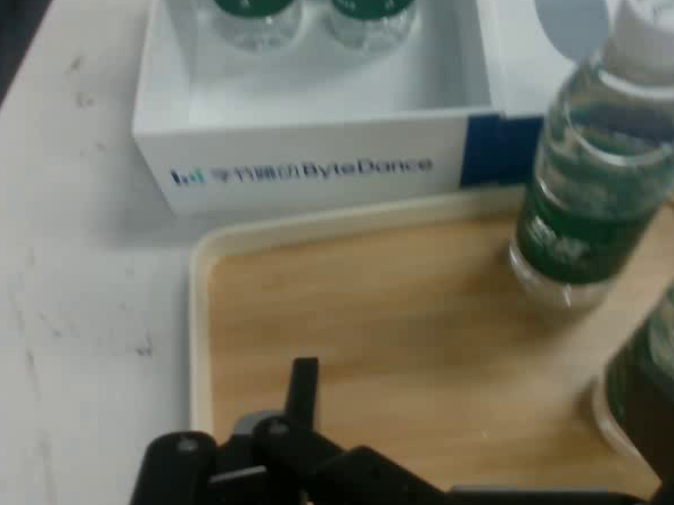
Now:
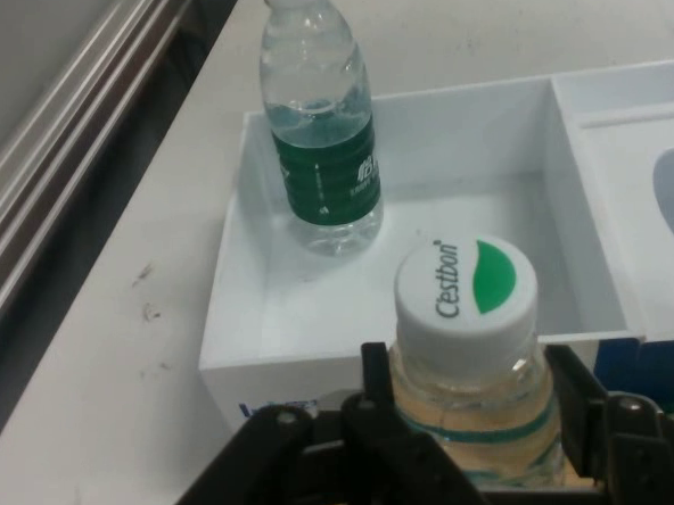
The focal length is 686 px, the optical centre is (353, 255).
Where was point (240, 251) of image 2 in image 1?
[166, 39]
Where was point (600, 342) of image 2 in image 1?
[469, 119]
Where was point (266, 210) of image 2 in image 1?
[192, 6]
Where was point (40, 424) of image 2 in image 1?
out of view
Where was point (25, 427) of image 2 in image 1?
out of view
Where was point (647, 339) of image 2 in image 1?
[506, 116]
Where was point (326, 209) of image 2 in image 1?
[246, 1]
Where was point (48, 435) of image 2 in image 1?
out of view
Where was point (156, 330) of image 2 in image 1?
[91, 115]
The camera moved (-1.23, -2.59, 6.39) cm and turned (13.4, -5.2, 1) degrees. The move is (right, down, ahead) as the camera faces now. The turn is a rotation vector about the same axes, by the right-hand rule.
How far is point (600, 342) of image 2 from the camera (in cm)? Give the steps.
Same point in image 1: (469, 119)
Lens distortion: small
Corrected for the turn = (469, 119) rotated by (-13.4, 5.2, -1) degrees = (531, 278)
Shift in x = 531 - 600 = -69 px
Pixels from centre = 531 - 353 = 178 px
Depth = (focal length × move right - pixels from centre × move ahead) / shift = (686 × (-1.23) - 178 × 6.39) / (-69) = (-843.78 - 1137.42) / (-69) = -1981.2 / (-69) = 28.7 cm
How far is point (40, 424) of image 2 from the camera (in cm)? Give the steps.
Same point in image 1: out of view, so can't triangulate
Depth ≈ 39.9 cm
